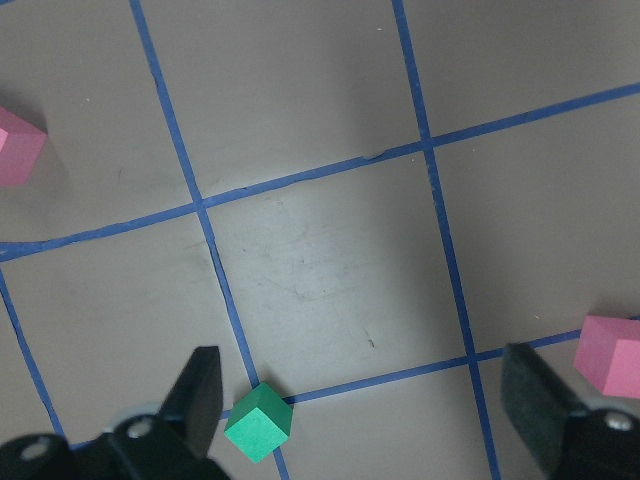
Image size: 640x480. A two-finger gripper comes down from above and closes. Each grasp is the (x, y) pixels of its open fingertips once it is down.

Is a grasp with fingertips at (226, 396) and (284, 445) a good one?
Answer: Yes

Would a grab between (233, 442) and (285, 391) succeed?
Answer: Yes

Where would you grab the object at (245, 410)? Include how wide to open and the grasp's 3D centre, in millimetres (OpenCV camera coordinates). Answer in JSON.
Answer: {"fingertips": [[236, 392], [284, 445]], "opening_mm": 81, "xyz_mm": [-73, 195, 505]}

